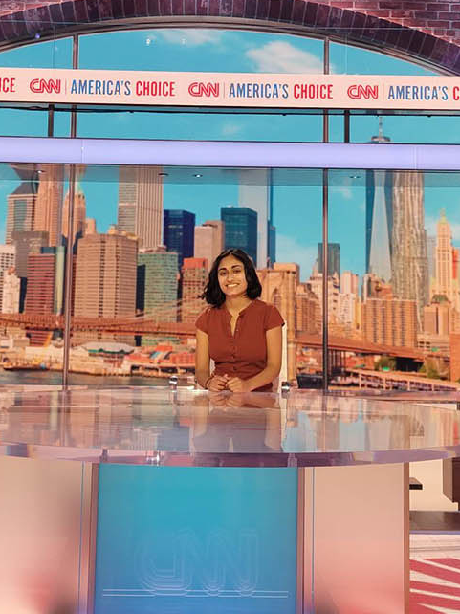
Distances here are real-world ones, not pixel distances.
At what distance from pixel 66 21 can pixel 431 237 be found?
9.80 ft

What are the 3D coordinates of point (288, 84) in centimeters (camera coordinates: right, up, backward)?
(33, 127, -548)

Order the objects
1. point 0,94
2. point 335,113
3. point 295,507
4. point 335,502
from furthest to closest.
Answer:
point 335,113 > point 0,94 > point 335,502 > point 295,507

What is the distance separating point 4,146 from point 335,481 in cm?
326

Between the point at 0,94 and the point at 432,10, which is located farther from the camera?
the point at 432,10

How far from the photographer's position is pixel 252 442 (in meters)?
2.23

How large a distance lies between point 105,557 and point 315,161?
3655 mm

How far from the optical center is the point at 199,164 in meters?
5.89

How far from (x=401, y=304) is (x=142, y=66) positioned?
98.1 inches

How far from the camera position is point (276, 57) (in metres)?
6.91

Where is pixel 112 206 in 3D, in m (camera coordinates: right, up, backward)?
(-0.82, 0.71, -6.79)

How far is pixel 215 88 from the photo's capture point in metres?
5.45

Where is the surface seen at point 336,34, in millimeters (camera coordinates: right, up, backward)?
(758, 1933, -6814)

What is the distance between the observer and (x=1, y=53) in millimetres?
6765

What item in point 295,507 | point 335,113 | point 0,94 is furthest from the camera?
point 335,113

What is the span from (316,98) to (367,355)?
6.98ft

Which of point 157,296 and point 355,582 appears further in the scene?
point 157,296

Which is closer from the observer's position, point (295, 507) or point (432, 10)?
point (295, 507)

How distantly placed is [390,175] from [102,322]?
227 centimetres

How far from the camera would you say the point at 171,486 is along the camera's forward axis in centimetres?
267

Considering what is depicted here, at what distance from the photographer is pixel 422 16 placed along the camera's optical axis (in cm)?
679

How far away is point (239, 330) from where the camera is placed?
163 inches

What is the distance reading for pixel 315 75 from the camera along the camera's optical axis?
561 cm
